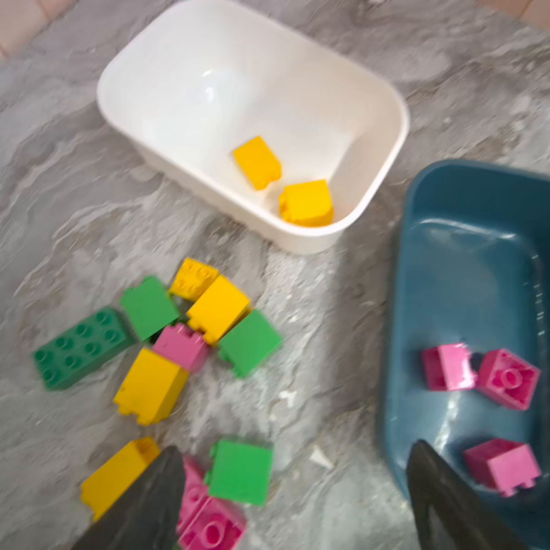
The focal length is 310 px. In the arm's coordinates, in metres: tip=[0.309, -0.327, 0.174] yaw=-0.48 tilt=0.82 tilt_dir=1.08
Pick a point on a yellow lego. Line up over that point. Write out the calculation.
Yellow lego: pixel (104, 487)
Where the gripper would land: (289, 428)
Offset right in the picture: about -0.122 m
Offset up in the picture: about -0.031 m
Picture right, in the arm's axes = (cos(yaw), sin(yaw)) = (cos(-0.48), sin(-0.48)) = (0.887, -0.462)
Picture up, in the arm's axes = (-sin(yaw), cos(yaw)) = (0.462, 0.887)
Move = offset right * picture right + offset up * picture up = -0.122 * (0.887, -0.462) + (-0.031) * (0.462, 0.887) = (-0.123, 0.029) m
Goal = tip + move = (0.309, -0.327) + (-0.123, 0.029) = (0.186, -0.298) m
Length of the move = sqrt((-0.123)^2 + 0.029^2) = 0.126 m
Lined up already (within 0.02 m)? 0.126 >= 0.02, so no
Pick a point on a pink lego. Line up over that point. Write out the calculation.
Pink lego: pixel (501, 463)
Where the gripper would land: (289, 428)
Offset right in the picture: about 0.146 m
Offset up in the picture: about -0.021 m
Picture right, in the arm's axes = (cos(yaw), sin(yaw)) = (cos(-0.48), sin(-0.48)) = (0.887, -0.462)
Picture up, in the arm's axes = (-sin(yaw), cos(yaw)) = (0.462, 0.887)
Move = offset right * picture right + offset up * picture up = 0.146 * (0.887, -0.462) + (-0.021) * (0.462, 0.887) = (0.120, -0.086) m
Goal = tip + move = (0.309, -0.327) + (0.120, -0.086) = (0.429, -0.413) m
Length of the move = sqrt(0.120^2 + (-0.086)^2) = 0.148 m
Lined up already (within 0.02 m)? 0.148 >= 0.02, so no
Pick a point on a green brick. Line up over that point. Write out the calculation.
Green brick: pixel (98, 338)
Where the gripper would land: (289, 428)
Offset right in the picture: about -0.150 m
Offset up in the picture: about 0.063 m
Picture right, in the arm's axes = (cos(yaw), sin(yaw)) = (cos(-0.48), sin(-0.48)) = (0.887, -0.462)
Picture up, in the arm's axes = (-sin(yaw), cos(yaw)) = (0.462, 0.887)
Move = offset right * picture right + offset up * picture up = -0.150 * (0.887, -0.462) + 0.063 * (0.462, 0.887) = (-0.104, 0.125) m
Goal = tip + move = (0.309, -0.327) + (-0.104, 0.125) = (0.205, -0.202) m
Length of the move = sqrt((-0.104)^2 + 0.125^2) = 0.163 m
Lined up already (within 0.02 m)? 0.163 >= 0.02, so no
